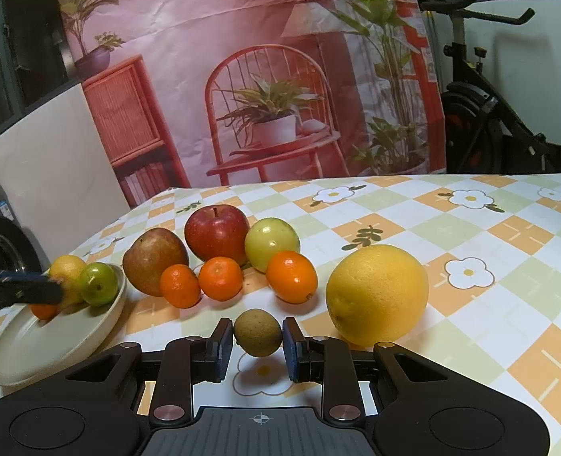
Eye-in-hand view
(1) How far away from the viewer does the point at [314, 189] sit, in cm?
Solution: 46 cm
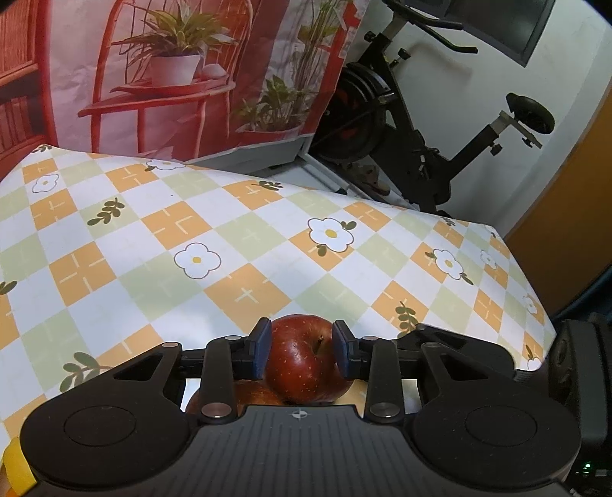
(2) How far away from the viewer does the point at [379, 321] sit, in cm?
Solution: 27 cm
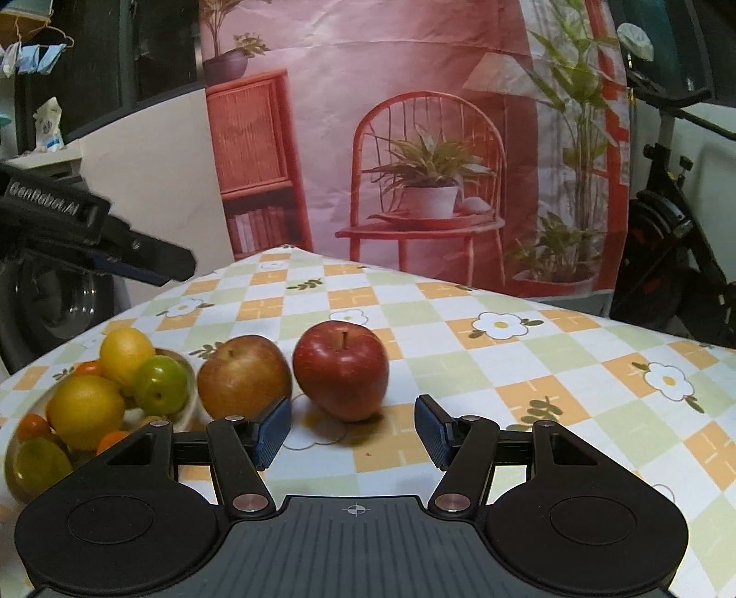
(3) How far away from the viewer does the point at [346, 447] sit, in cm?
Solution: 21 cm
